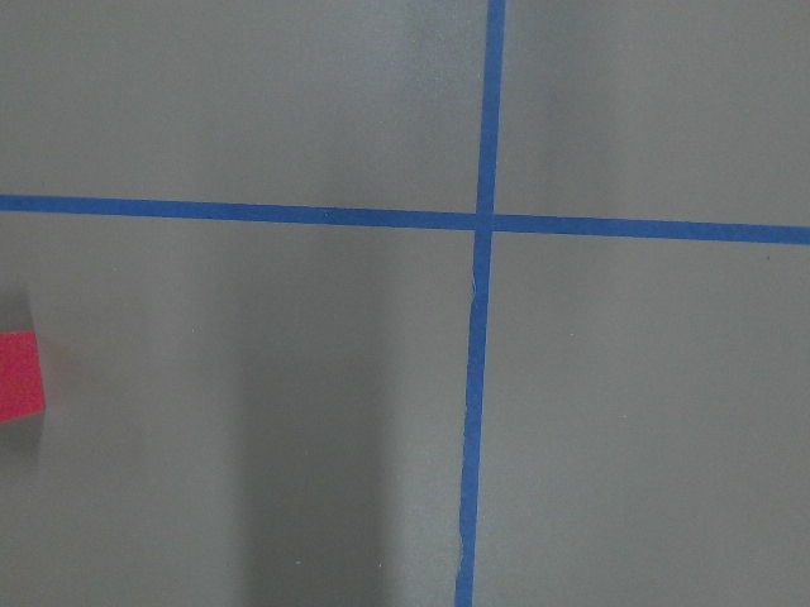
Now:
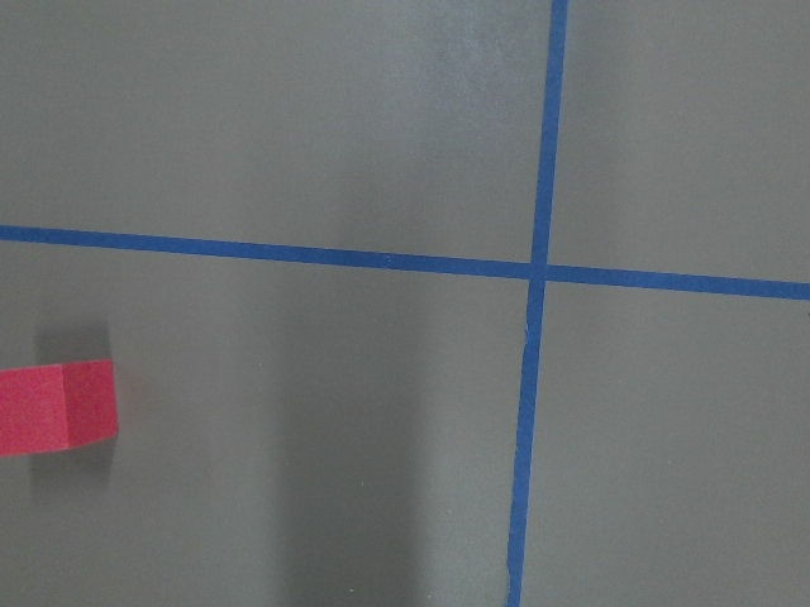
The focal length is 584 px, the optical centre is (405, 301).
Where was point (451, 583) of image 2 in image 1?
[402, 550]
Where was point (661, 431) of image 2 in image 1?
[615, 385]
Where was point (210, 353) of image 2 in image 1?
[140, 320]
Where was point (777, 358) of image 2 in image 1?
[732, 305]
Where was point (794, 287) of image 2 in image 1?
[748, 230]
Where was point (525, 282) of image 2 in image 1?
[471, 234]
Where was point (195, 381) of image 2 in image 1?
[125, 350]
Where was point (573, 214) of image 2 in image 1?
[520, 160]
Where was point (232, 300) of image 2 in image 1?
[161, 262]
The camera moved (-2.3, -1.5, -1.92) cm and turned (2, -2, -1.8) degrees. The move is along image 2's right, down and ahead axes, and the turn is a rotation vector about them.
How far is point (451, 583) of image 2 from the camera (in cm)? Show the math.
Same point in image 1: (402, 550)
Lens distortion: small
Corrected for the turn = (402, 550) rotated by (-2, 2, 1.8) degrees = (414, 575)
Disparity in x = 414 - 451 = -37 px
Pixels from centre = 414 - 405 = 9 px
Depth = (focal length * move right - pixels from centre * move ahead) / disparity = (584 * (-2.3) - 9 * (-1.92)) / (-37) = (-1343.2 - (-17.28)) / (-37) = -1325.92 / (-37) = 35.8 cm
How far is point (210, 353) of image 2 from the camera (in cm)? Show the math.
Same point in image 1: (140, 320)
Lens distortion: small
Corrected for the turn = (140, 320) rotated by (-2, 2, 1.8) degrees = (163, 332)
Disparity in x = 163 - 210 = -47 px
Pixels from centre = 163 - 405 = -242 px
Depth = (focal length * move right - pixels from centre * move ahead) / disparity = (584 * (-2.3) - (-242) * (-1.92)) / (-47) = (-1343.2 - 464.64) / (-47) = -1807.84 / (-47) = 38.5 cm
